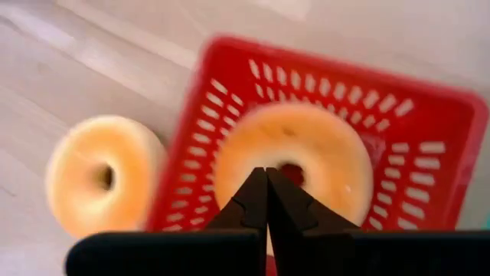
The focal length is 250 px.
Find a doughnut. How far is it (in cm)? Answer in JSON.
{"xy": [289, 134], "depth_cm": 12.3}
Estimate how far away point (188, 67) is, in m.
0.174
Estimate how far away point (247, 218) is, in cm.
6.3
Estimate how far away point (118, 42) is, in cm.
18.9
